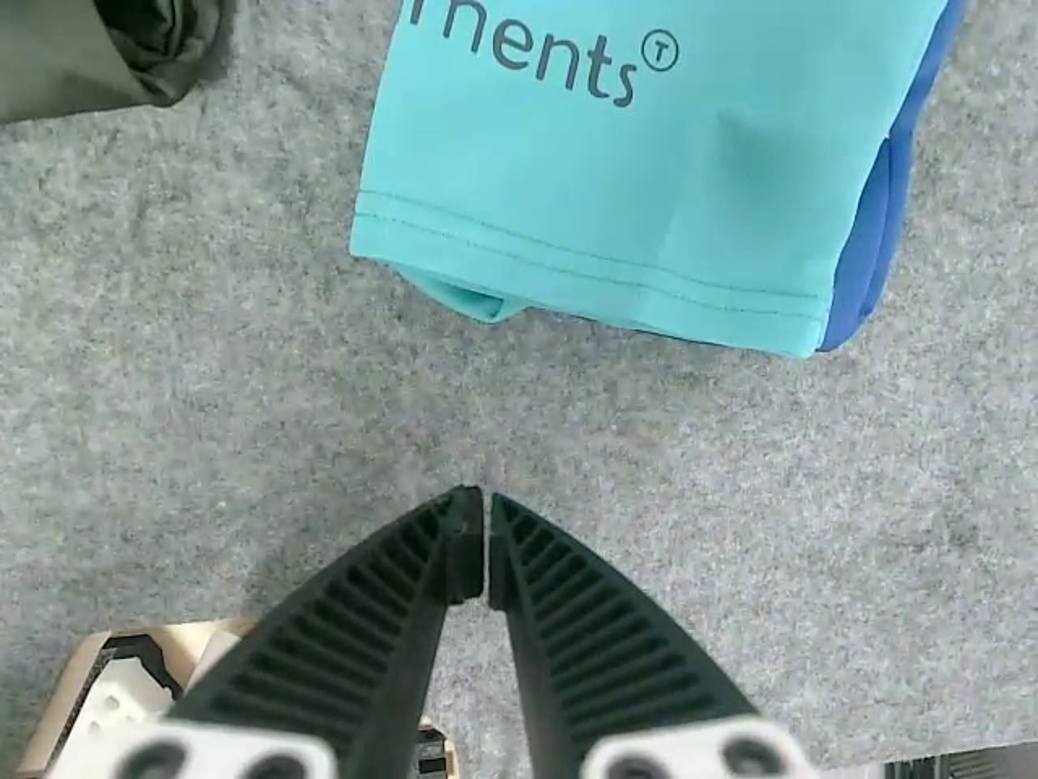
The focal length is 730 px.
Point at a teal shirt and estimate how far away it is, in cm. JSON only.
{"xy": [649, 180], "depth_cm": 21.2}
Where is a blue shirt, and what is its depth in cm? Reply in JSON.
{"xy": [876, 244], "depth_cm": 23.1}
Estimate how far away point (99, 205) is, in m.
0.224
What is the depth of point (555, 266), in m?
0.209
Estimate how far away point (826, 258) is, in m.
0.213
